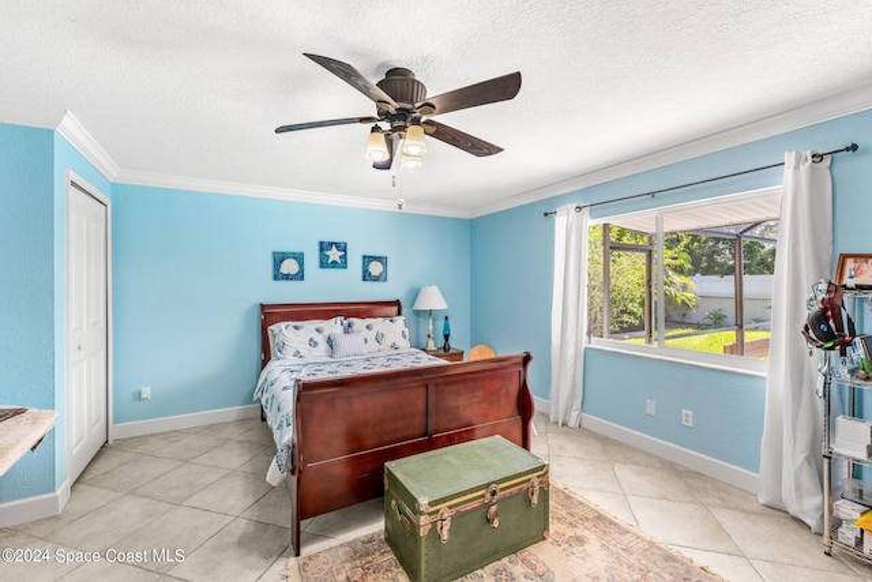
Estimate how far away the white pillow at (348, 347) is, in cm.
376.0
